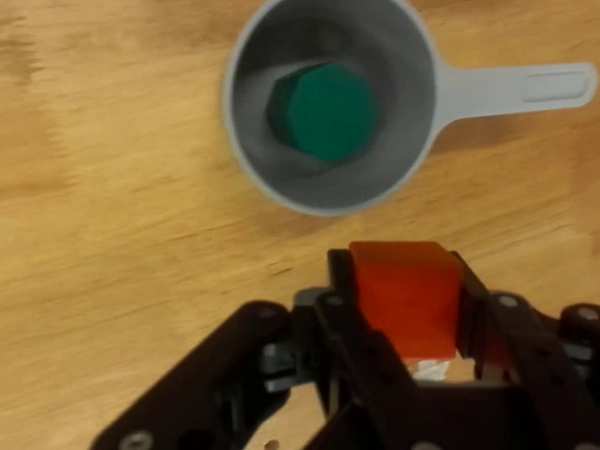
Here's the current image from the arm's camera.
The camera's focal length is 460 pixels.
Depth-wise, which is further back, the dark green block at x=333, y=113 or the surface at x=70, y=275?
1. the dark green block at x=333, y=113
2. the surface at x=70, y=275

2. the surface at x=70, y=275

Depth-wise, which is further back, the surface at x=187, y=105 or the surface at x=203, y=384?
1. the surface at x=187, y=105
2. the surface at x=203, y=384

1. the surface at x=187, y=105

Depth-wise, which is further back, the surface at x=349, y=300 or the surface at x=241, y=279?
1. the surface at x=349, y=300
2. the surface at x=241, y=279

2. the surface at x=241, y=279

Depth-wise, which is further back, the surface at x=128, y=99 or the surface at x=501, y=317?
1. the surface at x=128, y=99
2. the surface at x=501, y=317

1. the surface at x=128, y=99

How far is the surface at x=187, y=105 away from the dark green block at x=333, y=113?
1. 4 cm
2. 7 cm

2. 7 cm

